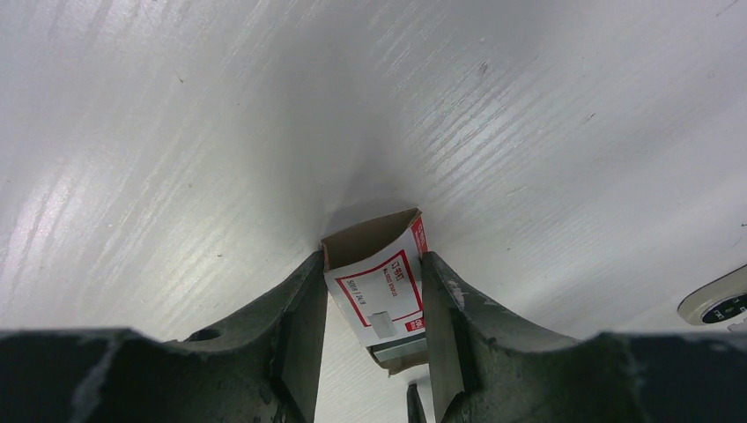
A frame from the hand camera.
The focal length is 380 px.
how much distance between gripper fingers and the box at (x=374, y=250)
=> 10 mm.
